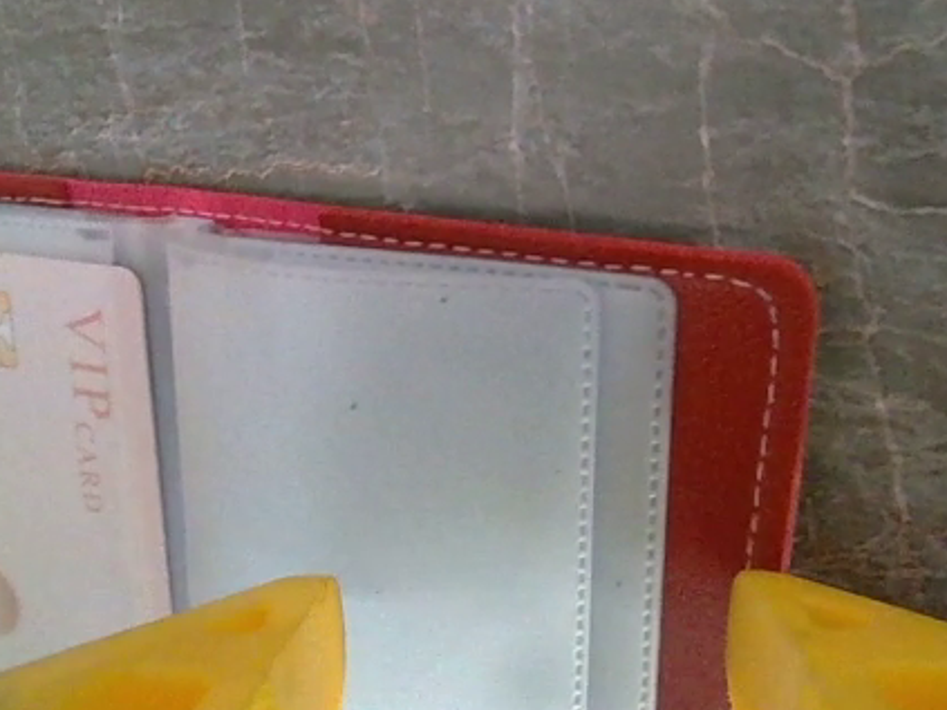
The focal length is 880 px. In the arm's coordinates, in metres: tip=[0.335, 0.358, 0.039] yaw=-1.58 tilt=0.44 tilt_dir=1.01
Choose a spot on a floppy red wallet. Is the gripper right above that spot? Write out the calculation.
Floppy red wallet: at (724, 402)
Spot straight below the gripper: (580, 544)
Offset right in the picture ≈ 0.016 m
Offset up in the picture ≈ 0.020 m
Picture right, in the arm's axes = (cos(yaw), sin(yaw)) = (cos(-1.58), sin(-1.58)) = (-0.009, -1.000)
Picture up, in the arm's axes = (-sin(yaw), cos(yaw)) = (1.000, -0.009)
Move = offset right · picture right + offset up · picture up = 0.016 · (-0.009, -1.000) + 0.020 · (1.000, -0.009) = (0.020, -0.016) m
New position = tip + move = (0.335, 0.358) + (0.020, -0.016) = (0.355, 0.342) m
Length of the move = √(0.020² + (-0.016)²) = 0.026 m
Lined up (within 0.02 m)? 0.026 ≥ 0.02, so no
